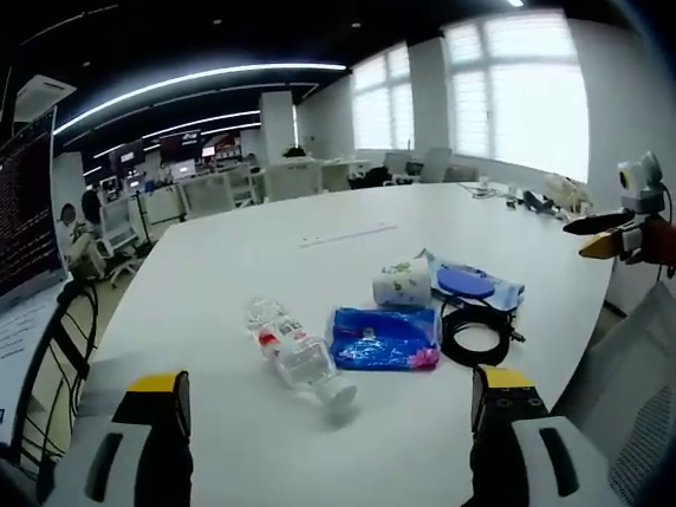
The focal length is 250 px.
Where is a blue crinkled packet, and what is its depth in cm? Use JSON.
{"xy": [383, 336], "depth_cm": 29.5}
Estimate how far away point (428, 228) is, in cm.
66.8
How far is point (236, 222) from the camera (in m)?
0.867
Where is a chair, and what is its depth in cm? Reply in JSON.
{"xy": [123, 226], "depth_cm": 208.5}
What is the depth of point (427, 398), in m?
0.216
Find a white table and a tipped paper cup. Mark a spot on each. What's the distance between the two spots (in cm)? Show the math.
White table: at (274, 259), depth ≈ 54.8 cm
Tipped paper cup: at (402, 286), depth ≈ 33.0 cm
Difference in the image plane ≈ 22.0 cm
Depth difference = 54.8 - 33.0 = 21.8 cm
Total distance = sqrt(difference in the image plane^2 + depth difference^2) = sqrt(22.0^2 + 21.8^2) = 31.0 cm
